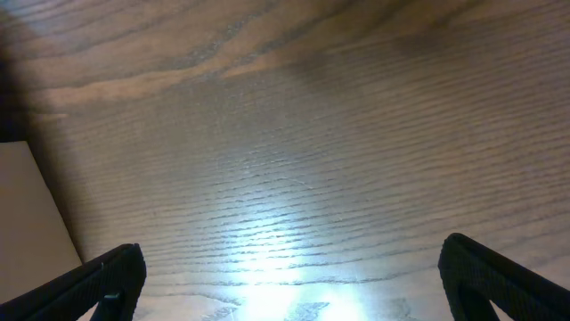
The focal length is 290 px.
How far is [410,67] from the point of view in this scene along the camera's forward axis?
0.183m

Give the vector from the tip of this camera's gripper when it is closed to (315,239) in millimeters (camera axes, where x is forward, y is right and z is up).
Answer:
(120, 25, -25)

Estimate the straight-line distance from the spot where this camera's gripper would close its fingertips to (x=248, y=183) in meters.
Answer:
0.127

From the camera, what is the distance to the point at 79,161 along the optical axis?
0.244 m

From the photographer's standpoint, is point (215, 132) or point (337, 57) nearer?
point (337, 57)

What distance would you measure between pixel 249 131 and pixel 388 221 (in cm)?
11.7

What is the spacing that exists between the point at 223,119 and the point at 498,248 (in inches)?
8.21

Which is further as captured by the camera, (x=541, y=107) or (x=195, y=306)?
(x=195, y=306)

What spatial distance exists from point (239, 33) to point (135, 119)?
4.15 inches

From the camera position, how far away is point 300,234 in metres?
0.216

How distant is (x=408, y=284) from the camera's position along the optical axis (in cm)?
20.7

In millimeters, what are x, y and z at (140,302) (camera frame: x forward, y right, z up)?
(83, -41, -42)

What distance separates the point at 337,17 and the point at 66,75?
21.7cm

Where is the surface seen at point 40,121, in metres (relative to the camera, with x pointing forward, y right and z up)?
(0.245, -0.207, 0.032)

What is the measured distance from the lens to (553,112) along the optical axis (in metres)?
0.172

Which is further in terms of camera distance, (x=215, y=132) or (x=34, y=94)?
(x=34, y=94)

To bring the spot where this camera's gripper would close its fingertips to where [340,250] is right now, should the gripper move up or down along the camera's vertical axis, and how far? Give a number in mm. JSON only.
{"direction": "down", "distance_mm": 32}

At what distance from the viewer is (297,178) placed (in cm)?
21.0

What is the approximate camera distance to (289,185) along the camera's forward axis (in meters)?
0.212

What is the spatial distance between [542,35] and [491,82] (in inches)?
1.39

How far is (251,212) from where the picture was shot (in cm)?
22.1

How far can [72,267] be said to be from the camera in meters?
0.254

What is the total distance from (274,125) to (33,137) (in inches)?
8.48

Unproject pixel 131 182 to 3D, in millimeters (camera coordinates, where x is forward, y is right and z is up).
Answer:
(237, -125, -19)

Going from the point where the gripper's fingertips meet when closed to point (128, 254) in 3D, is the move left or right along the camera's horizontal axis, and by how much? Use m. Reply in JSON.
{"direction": "left", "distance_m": 0.042}
